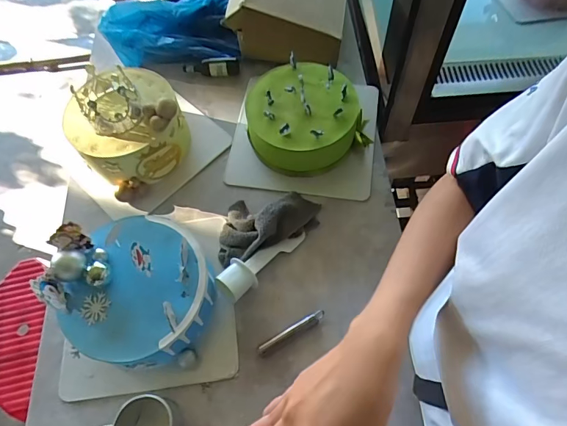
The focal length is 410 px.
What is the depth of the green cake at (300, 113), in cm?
75.6
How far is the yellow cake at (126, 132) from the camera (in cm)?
74.5
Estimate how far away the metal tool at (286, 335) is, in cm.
62.8
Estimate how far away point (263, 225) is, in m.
0.66
